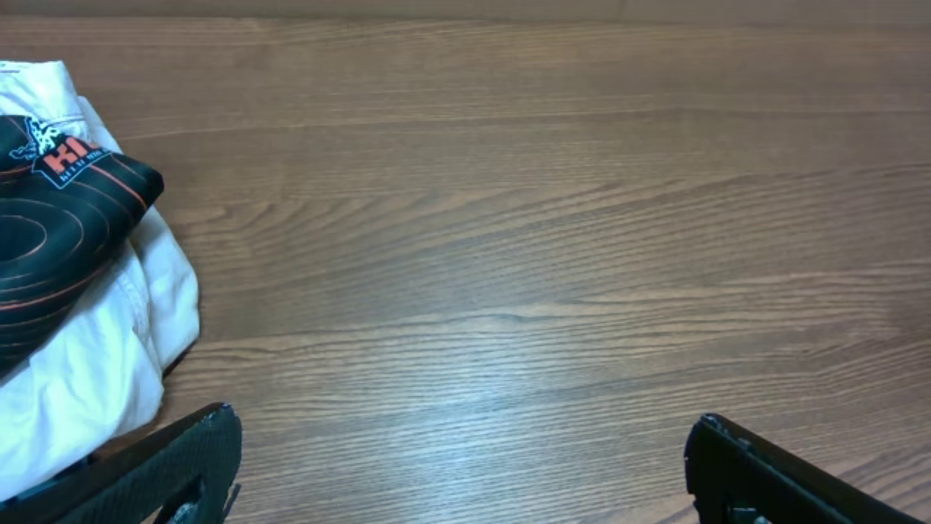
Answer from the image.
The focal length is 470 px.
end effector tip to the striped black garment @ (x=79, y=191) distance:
0.30 m
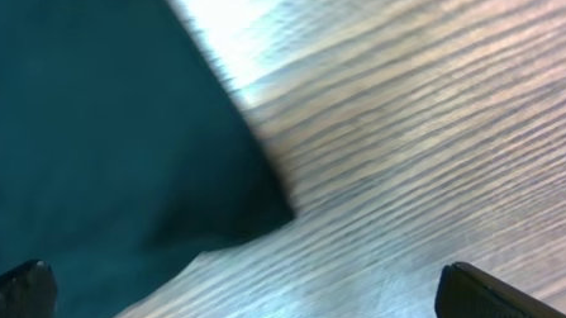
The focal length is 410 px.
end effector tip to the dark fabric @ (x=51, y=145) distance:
0.16 m
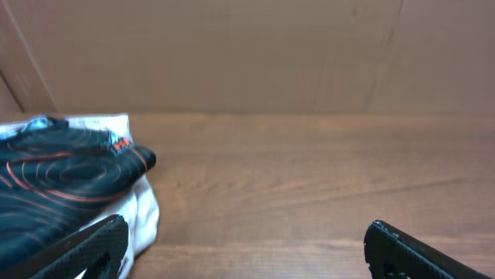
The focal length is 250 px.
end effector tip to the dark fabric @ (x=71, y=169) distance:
0.30 m
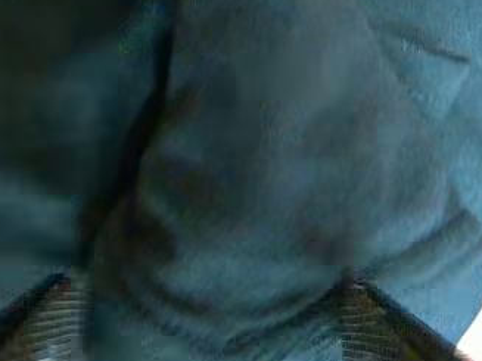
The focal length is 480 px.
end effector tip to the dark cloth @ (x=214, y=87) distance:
0.05 m
